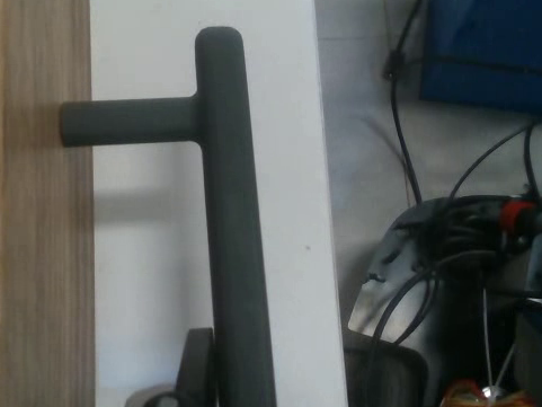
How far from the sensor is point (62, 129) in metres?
0.179

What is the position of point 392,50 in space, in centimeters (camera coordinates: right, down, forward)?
(15.1, -19.1, 86.6)

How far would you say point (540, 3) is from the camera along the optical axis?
26.01 inches

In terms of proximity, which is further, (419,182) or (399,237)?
(419,182)

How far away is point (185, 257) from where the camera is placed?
0.259m

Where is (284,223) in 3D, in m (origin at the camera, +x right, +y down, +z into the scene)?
(0.005, 0.008, 0.262)

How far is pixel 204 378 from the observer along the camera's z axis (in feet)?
0.476

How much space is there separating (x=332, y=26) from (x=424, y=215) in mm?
330

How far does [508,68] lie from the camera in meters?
0.761

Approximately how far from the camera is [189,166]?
27.0 cm

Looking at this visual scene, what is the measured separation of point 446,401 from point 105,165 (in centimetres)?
41.0

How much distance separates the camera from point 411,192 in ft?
2.654

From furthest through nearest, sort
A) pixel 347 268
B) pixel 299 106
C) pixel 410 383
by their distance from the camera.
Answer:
pixel 347 268
pixel 410 383
pixel 299 106

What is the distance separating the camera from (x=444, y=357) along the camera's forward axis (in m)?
0.622

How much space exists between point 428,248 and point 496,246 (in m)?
0.059

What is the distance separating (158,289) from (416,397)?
1.361 feet

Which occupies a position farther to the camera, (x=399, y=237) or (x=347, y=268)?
(x=347, y=268)

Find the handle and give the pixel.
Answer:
[223,215]
